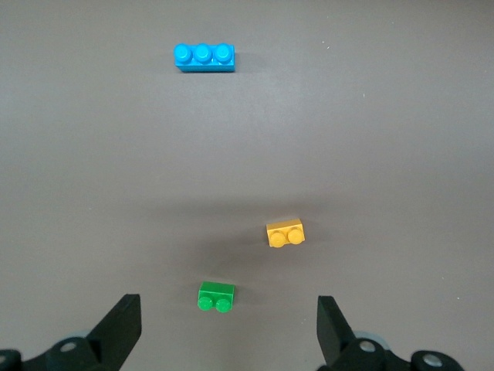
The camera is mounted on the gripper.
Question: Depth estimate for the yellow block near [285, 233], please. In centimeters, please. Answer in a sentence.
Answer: From the viewpoint of this photo, the yellow block near [285, 233] is 50.9 centimeters away.

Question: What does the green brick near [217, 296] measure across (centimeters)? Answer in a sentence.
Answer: The green brick near [217, 296] is roughly 6.2 centimeters across.

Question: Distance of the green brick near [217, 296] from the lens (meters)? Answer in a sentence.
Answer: In this image, the depth of the green brick near [217, 296] is roughly 0.538 meters.

